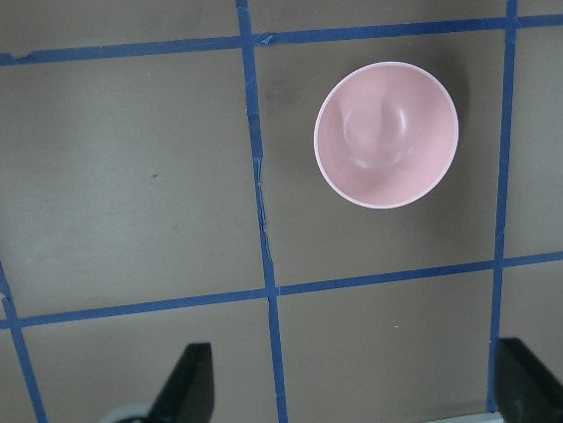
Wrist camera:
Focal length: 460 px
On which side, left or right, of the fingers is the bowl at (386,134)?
Right.
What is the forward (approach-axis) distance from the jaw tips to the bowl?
27.2 cm.
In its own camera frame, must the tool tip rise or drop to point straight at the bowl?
Up.
